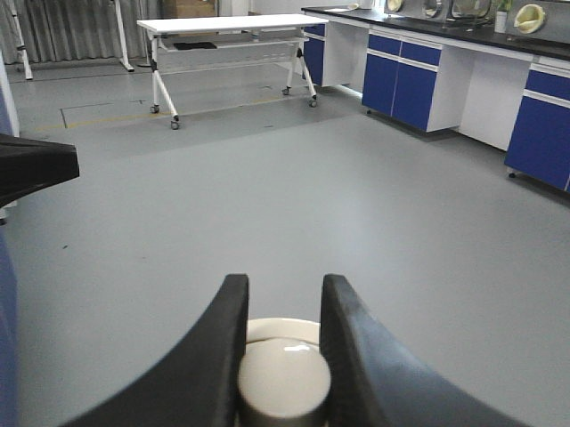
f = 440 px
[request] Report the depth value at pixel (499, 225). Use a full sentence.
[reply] The camera is separated from pixel (499, 225) by 2.18 m.
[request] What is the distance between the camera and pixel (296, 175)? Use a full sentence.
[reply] From the viewpoint of this photo, pixel (296, 175) is 2.67 m away.
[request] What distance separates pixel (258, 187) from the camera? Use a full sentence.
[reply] From the viewpoint of this photo, pixel (258, 187) is 2.52 m away.
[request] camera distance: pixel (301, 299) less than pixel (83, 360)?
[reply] no
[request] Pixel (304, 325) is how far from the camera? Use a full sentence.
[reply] Pixel (304, 325) appears at a camera distance of 0.15 m.
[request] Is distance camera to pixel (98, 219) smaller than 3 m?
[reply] yes
